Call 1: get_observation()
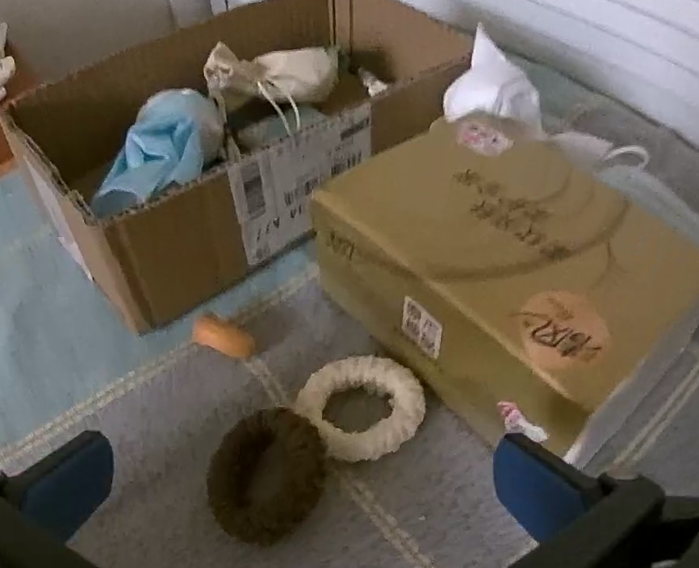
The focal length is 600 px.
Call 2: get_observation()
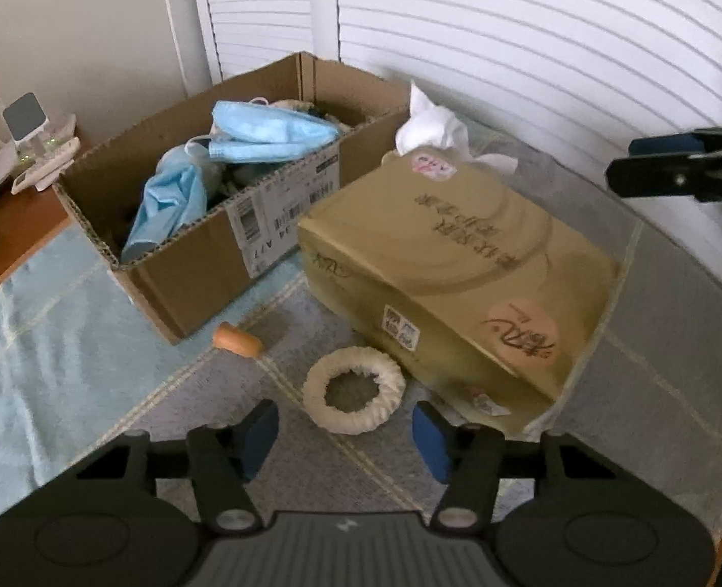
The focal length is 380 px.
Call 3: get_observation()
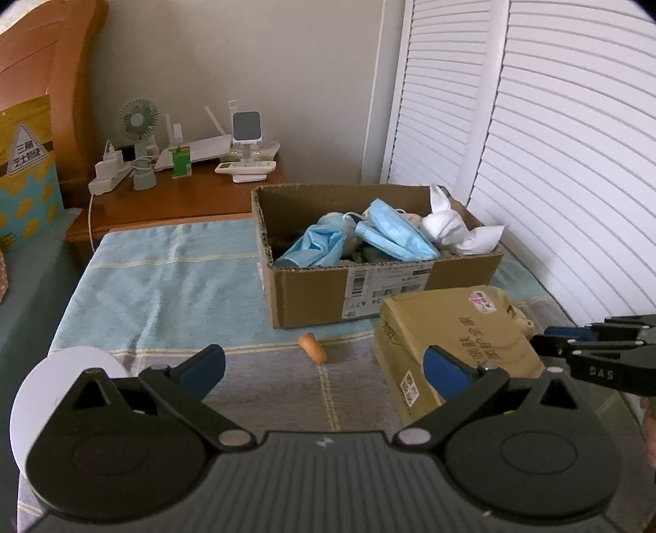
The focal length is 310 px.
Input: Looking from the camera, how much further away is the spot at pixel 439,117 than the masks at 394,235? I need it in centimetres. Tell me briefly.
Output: It's 31.6 cm farther away.
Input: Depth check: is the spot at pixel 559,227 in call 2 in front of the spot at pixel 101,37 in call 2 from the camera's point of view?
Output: Yep.
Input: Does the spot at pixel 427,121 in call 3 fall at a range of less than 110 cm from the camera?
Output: Yep.
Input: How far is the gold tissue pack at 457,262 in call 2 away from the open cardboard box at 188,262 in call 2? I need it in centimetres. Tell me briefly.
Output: 11.9 cm or so.
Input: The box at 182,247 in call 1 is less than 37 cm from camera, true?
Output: Yep.
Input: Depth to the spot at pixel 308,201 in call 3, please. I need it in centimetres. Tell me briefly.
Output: Roughly 32.4 cm.
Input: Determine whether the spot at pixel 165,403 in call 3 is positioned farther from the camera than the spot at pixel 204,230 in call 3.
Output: Nope.
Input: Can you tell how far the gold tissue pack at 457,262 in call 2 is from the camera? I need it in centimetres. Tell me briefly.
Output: The gold tissue pack at 457,262 in call 2 sits about 14.8 cm away.
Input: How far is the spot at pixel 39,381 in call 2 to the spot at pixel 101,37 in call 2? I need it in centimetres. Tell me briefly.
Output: Close to 74.6 cm.
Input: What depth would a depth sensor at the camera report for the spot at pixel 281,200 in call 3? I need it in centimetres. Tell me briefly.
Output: Estimated at 31.7 cm.
